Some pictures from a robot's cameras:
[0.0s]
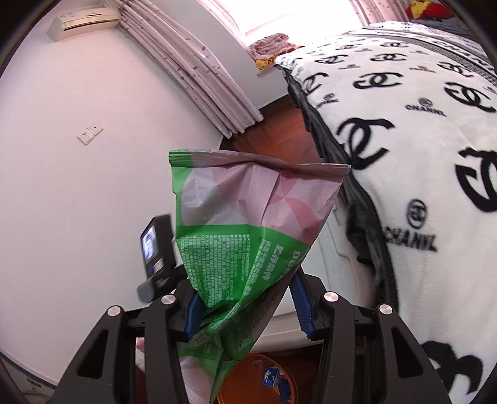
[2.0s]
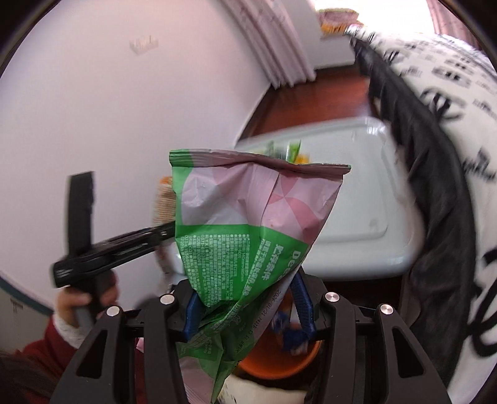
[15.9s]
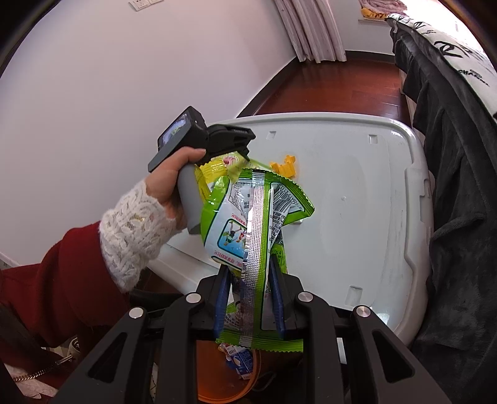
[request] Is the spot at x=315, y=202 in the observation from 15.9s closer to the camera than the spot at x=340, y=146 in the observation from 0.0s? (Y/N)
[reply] N
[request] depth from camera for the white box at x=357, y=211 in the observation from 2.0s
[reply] 34.7 cm
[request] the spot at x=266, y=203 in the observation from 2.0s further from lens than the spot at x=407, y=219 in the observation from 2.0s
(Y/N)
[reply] N
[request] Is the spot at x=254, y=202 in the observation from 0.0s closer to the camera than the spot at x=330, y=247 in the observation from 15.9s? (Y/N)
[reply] Y
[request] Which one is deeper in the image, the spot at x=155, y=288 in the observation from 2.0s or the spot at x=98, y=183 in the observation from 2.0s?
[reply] the spot at x=155, y=288 in the observation from 2.0s
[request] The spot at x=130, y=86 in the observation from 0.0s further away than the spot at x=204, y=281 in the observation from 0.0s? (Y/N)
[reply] Y
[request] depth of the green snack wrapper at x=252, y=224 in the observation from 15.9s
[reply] 10.6 cm
